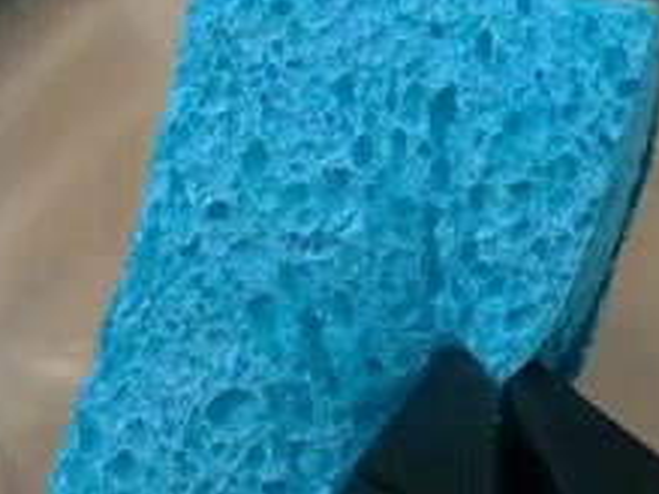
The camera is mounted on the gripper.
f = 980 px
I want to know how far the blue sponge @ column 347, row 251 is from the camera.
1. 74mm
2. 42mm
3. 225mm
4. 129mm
4. 129mm
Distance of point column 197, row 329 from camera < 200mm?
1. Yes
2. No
1. Yes
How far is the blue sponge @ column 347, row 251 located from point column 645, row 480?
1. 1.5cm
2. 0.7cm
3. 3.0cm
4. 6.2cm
4. 6.2cm
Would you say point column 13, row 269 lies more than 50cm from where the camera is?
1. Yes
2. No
2. No
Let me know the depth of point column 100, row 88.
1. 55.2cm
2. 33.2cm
2. 33.2cm
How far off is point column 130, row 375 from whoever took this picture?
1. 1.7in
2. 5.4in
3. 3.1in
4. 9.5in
2. 5.4in
